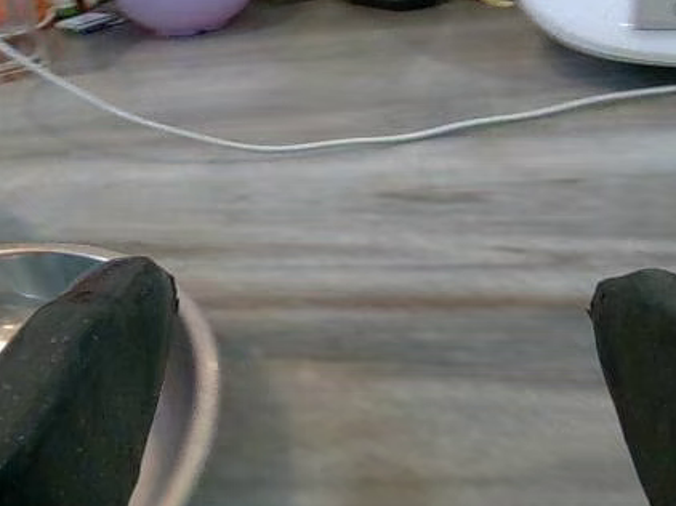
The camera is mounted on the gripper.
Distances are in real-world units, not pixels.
how far between the point at x=215, y=148 and the point at x=394, y=380 17.8 centimeters
What is the Euclidean distance between the point at x=388, y=285 and the point at x=329, y=144? 11.1 centimeters
Camera-to-point at x=329, y=144 range? 29.9 centimeters
Distance between the point at x=44, y=119 and the point at x=149, y=151 please 9.7 centimeters
